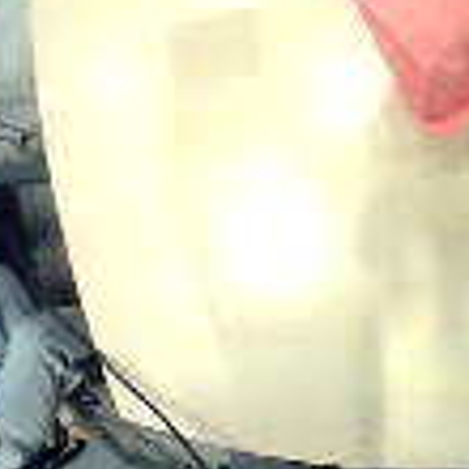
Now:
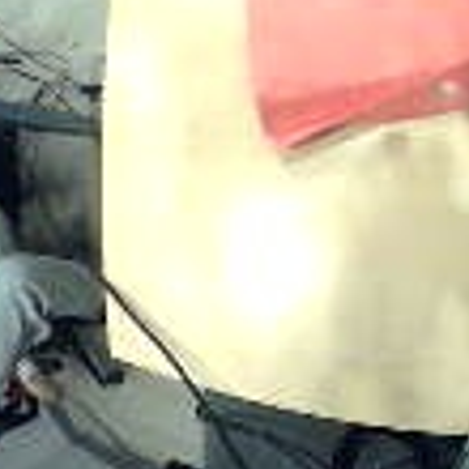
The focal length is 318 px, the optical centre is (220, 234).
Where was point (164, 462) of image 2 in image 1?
[215, 466]
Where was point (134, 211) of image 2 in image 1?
[106, 301]
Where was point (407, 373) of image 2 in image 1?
[362, 426]
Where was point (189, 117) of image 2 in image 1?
[128, 218]
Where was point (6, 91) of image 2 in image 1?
out of view
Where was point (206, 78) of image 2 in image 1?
[134, 180]
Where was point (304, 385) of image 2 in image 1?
[277, 437]
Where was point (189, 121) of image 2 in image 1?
[129, 222]
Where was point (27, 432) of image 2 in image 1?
[79, 463]
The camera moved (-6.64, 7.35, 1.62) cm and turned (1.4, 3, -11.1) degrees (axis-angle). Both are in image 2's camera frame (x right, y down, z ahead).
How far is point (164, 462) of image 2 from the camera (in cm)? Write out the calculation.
In image 1: (215, 466)
Lens distortion: too large to triangulate
Estimated depth ≈ 135.3 cm
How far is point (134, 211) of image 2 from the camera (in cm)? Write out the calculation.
In image 1: (106, 301)
Lens distortion: too large to triangulate
Estimated depth ≈ 29.2 cm
